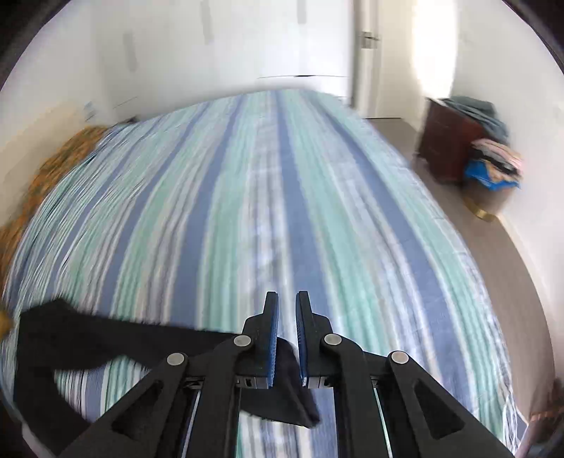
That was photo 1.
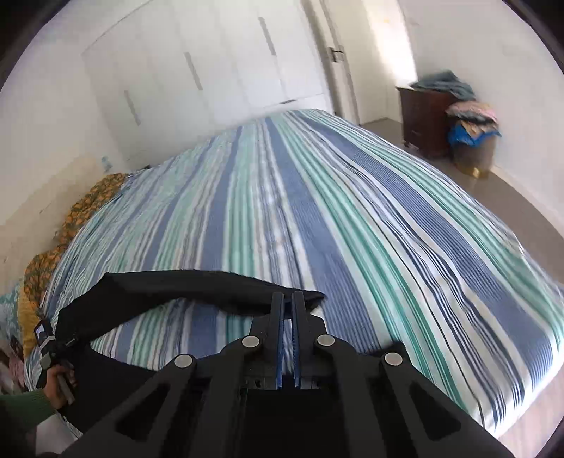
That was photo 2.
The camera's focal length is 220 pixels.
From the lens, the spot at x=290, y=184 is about 52.4 cm away.
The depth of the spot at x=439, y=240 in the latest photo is 27.7 cm.
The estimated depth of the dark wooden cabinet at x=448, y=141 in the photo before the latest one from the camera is 103.5 cm.
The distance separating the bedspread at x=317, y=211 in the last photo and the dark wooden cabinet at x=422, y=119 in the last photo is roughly 150.8 cm.
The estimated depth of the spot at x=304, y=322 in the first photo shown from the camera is 8.8 cm.
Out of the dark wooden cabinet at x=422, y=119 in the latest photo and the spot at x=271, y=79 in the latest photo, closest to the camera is the dark wooden cabinet at x=422, y=119 in the latest photo.
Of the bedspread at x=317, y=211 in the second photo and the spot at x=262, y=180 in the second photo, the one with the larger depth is the spot at x=262, y=180 in the second photo.
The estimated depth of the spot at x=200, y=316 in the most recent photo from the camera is 31.3 cm.
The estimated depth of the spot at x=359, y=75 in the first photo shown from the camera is 161.0 cm.
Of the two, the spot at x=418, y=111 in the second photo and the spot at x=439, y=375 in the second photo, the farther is the spot at x=418, y=111 in the second photo.
